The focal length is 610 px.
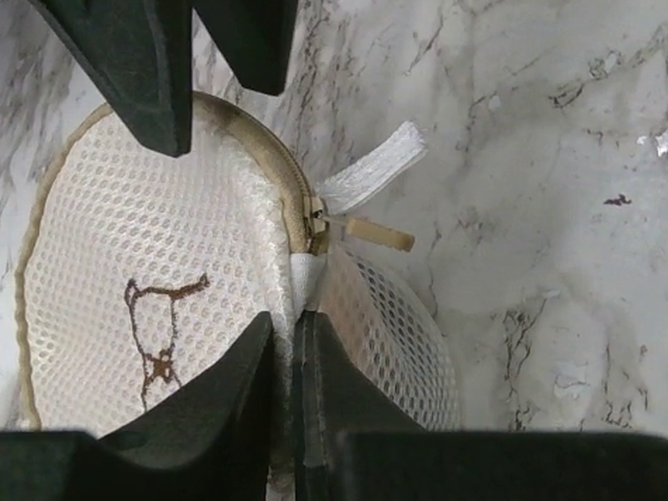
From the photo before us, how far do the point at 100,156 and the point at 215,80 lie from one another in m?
0.176

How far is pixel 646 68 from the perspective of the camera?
22.5 cm

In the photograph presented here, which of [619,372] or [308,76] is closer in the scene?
[619,372]

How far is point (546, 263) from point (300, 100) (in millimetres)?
152

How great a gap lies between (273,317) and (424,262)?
13.7cm

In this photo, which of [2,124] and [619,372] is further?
[2,124]

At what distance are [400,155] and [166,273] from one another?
0.242 feet

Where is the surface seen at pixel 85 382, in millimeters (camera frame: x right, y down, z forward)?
(-79, 42, 191)

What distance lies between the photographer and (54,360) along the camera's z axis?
199mm

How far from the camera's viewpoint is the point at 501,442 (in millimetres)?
34

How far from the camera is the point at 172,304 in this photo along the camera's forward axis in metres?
0.170

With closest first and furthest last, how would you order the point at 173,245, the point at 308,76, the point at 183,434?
the point at 183,434
the point at 173,245
the point at 308,76

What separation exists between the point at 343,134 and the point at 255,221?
157 mm

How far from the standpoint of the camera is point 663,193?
216 mm

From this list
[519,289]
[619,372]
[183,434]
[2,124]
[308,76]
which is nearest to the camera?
[183,434]

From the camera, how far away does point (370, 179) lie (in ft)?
0.497

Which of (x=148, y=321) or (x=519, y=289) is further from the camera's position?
(x=519, y=289)

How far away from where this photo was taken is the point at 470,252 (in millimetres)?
251

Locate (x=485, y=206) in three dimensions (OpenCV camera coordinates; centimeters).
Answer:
(6.2, -1.8, 25.1)

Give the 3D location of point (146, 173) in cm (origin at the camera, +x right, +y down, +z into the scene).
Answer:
(-5.5, -2.3, 17.8)

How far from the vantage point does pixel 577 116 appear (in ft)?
0.775

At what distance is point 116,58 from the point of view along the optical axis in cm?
13.4
